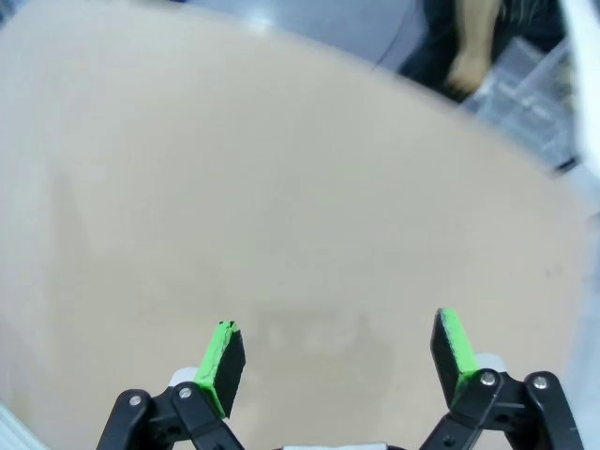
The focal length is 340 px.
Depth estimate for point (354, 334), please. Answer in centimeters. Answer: 31.9 cm
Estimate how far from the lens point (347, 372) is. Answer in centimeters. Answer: 30.8 cm
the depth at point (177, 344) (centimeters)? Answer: 31.6 cm
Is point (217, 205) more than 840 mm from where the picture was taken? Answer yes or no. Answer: no
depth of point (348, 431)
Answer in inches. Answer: 11.4 in
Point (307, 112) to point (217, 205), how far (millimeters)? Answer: 158 mm
